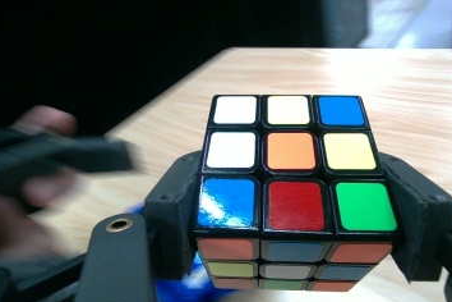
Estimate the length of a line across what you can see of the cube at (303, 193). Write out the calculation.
Real span ≈ 5.7 cm
Edge pixels: (198, 193), (388, 193)
Apparent span = 388 - 198 = 190 px
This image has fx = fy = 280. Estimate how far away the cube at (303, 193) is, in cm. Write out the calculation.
Depth = focal length · real span / apparent span = 280 · 5.7 / 190 = 8.4 cm
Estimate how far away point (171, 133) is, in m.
0.427
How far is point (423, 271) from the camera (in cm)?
7.4
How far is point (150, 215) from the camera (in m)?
0.068
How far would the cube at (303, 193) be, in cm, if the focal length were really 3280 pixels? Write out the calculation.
Depth = focal length · real span / apparent span = 3280 · 5.7 / 190 = 98.4 cm
